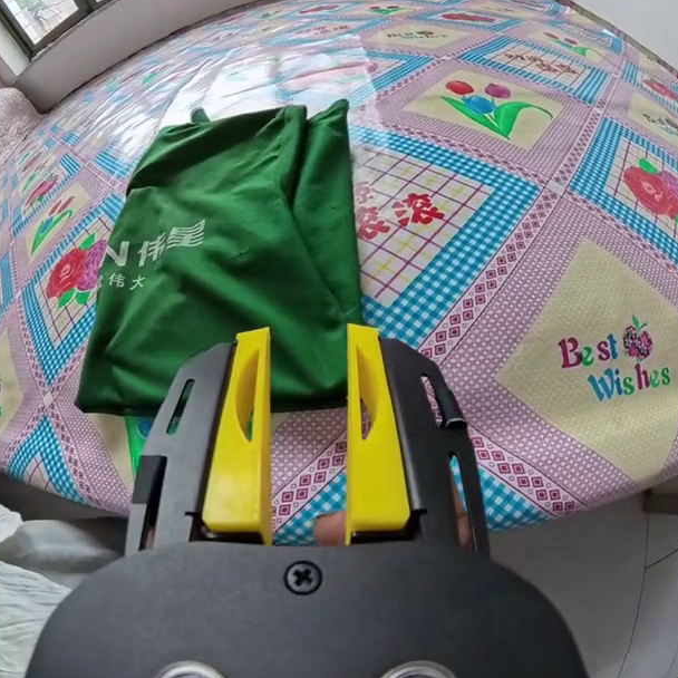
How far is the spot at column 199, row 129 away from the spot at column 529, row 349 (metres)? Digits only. 0.438
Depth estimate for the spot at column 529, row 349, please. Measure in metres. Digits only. 0.213
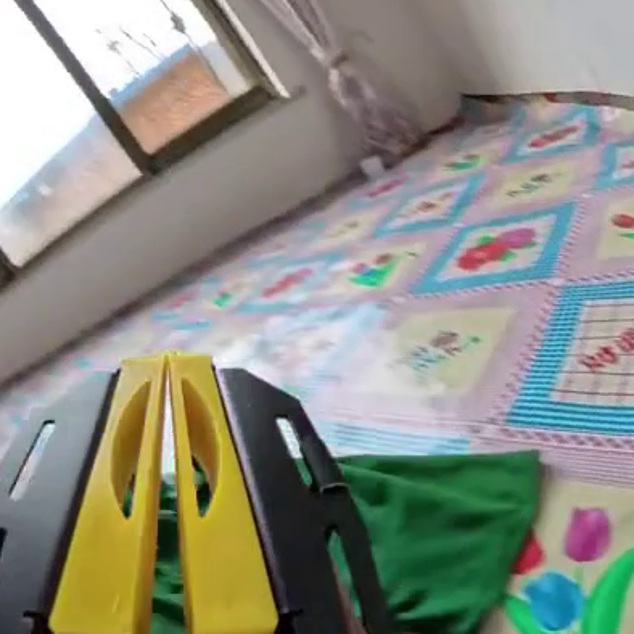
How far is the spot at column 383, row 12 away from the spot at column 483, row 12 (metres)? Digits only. 0.391
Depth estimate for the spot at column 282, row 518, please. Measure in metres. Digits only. 0.074
